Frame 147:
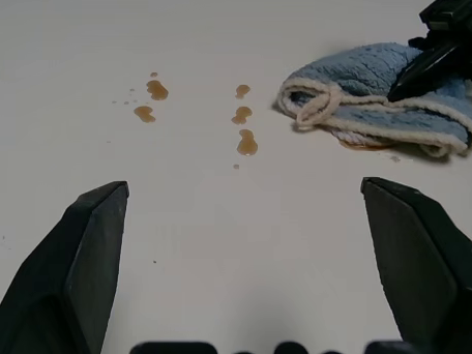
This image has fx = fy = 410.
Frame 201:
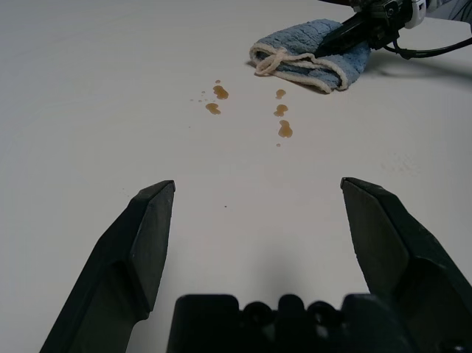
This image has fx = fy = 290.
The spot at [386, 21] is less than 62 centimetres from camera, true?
Yes

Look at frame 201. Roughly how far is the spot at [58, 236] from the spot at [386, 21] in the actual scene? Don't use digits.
Forty-one centimetres

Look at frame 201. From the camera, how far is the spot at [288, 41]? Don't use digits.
Thirty-nine centimetres

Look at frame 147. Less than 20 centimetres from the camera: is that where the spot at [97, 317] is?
Yes

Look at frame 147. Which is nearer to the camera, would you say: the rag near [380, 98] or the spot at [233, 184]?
The spot at [233, 184]

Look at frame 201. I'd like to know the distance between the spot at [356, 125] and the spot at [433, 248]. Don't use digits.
Twenty-seven centimetres

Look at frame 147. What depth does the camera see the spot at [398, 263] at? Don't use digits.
Ten centimetres

